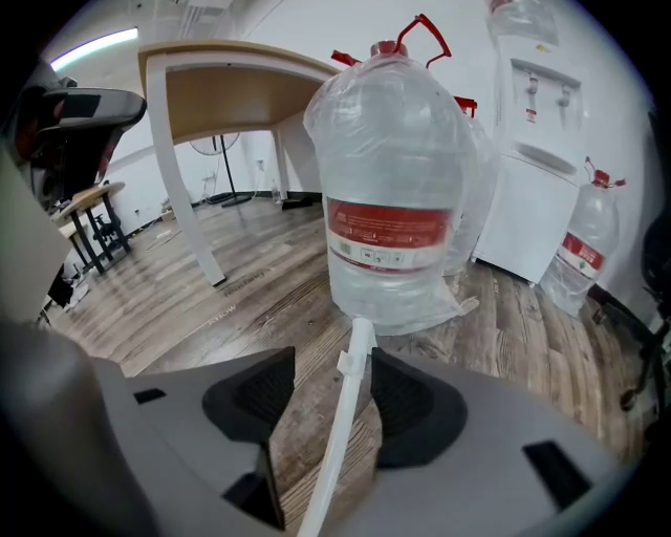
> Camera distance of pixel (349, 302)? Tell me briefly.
Roughly 307 millimeters.
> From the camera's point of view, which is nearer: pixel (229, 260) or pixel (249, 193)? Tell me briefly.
Pixel (229, 260), I think.
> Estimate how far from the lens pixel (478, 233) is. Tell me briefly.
Close to 356 millimeters.
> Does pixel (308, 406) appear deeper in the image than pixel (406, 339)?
No
